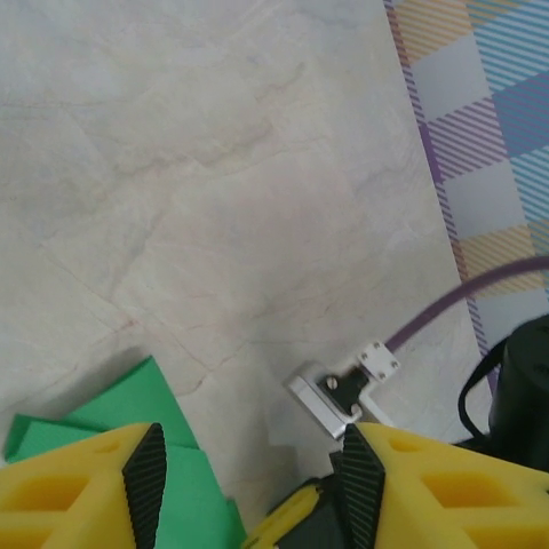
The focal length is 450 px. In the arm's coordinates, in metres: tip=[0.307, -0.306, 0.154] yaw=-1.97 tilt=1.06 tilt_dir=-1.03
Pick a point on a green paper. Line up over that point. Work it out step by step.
Green paper: pixel (132, 406)
Going straight down, the gripper lands at: (19, 438)
Gap right in the image ~ 0.051 m
Gap up in the image ~ 0.014 m
Image right, in the arm's axes = (cos(yaw), sin(yaw)) = (cos(-1.97), sin(-1.97)) = (-0.389, -0.921)
Image up, in the arm's axes = (-sin(yaw), cos(yaw)) = (0.921, -0.389)
Move = gap right * image right + gap up * image up = 0.051 * (-0.389, -0.921) + 0.014 * (0.921, -0.389) = (-0.007, -0.052) m
Goal = tip + move = (0.307, -0.306) + (-0.007, -0.052) = (0.300, -0.358) m
Length of the move = sqrt((-0.007)**2 + (-0.052)**2) = 0.052 m
Already lined up (within 0.02 m)? 0.052 >= 0.02, so no
